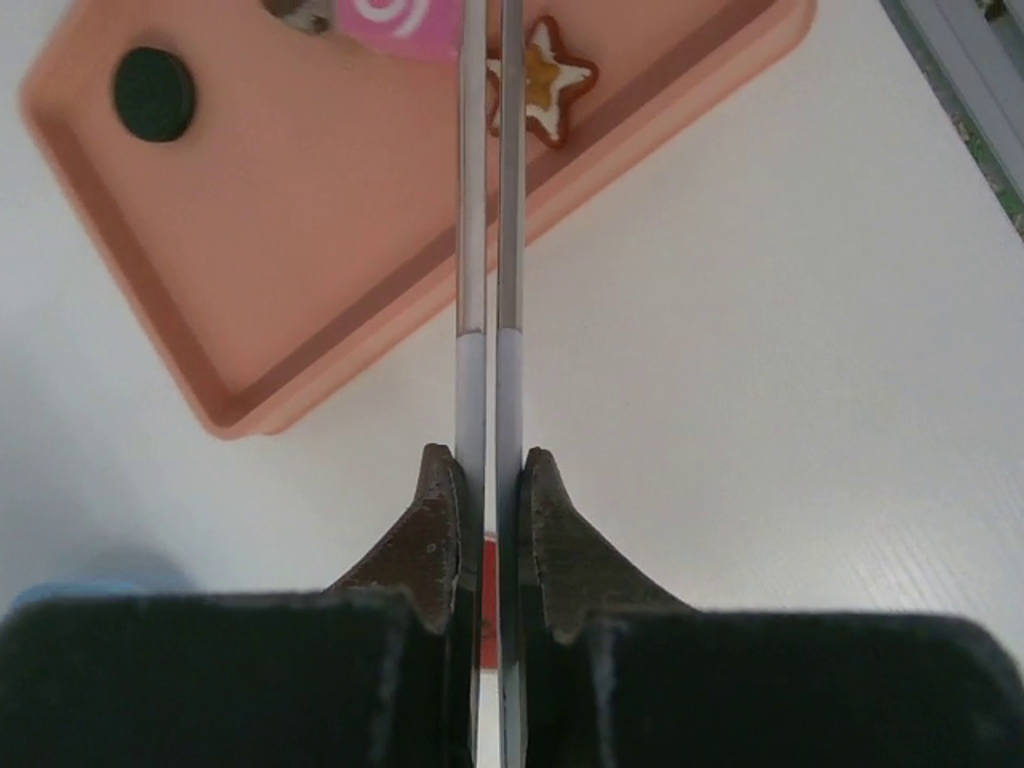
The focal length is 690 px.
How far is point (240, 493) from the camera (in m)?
0.41
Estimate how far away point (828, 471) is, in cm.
30.5
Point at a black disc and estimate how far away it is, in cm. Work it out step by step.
Position in the image: (152, 80)
Edges: (154, 48), (154, 141)
Span in the image = 141 - 48 = 93 px
Actual span ~ 4.5 cm
Distance = focal length * actual span / span in the image = 690 * 4.5 / 93 = 33.4 cm
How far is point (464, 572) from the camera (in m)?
0.09
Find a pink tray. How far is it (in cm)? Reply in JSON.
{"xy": [271, 223], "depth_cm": 35.6}
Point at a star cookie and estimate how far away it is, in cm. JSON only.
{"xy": [562, 76], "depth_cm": 27.9}
